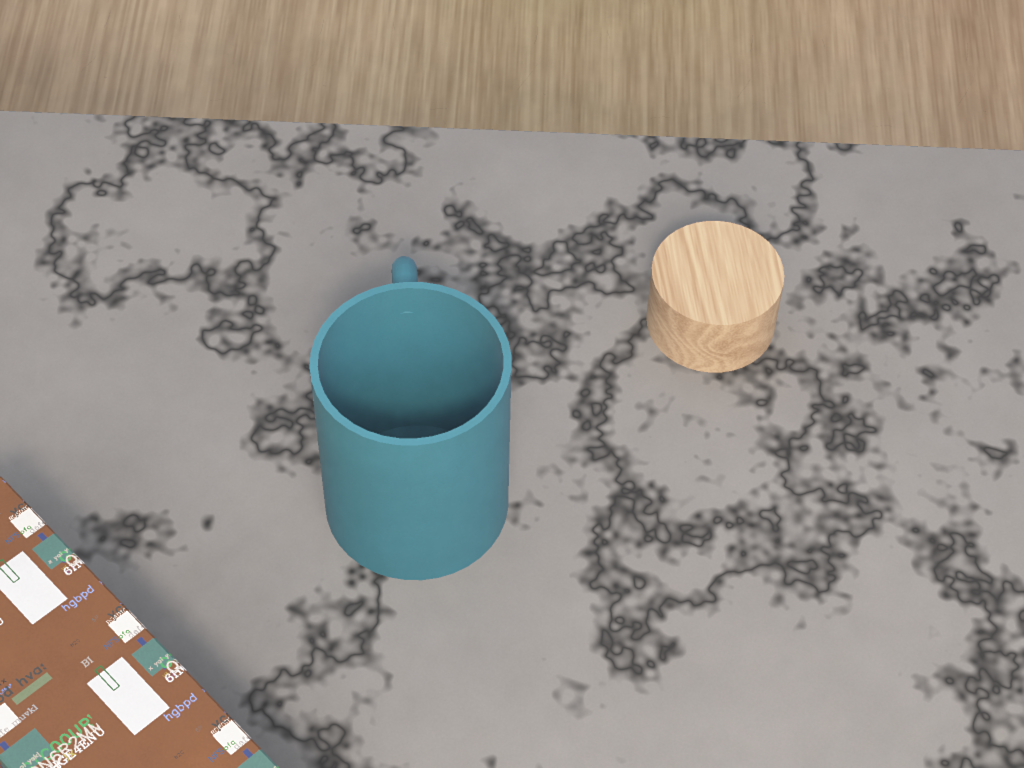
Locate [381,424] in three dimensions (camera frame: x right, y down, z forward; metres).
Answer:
(-0.054, 0.017, 0.862)

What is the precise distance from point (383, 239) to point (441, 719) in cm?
23.6

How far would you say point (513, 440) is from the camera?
34.24 inches

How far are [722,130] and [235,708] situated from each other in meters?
1.216

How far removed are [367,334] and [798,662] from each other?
20.9cm

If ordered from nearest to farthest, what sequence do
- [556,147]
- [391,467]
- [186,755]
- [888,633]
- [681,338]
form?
[186,755] < [391,467] < [888,633] < [681,338] < [556,147]

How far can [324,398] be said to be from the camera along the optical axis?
2.504ft

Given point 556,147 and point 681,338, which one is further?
point 556,147

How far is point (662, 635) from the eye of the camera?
0.818 metres

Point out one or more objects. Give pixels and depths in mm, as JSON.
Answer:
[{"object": "cylinder", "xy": [714, 296], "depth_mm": 872}]

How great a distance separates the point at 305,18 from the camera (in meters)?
1.997

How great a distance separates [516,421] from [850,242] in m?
0.178

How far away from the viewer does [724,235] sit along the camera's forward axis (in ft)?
2.923

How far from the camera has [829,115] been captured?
193.4cm

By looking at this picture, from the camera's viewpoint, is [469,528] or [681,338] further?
[681,338]

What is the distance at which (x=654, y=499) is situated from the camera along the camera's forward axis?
2.802ft

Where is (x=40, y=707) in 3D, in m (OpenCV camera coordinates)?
(-0.156, 0.107, 0.693)

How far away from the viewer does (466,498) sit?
793 mm
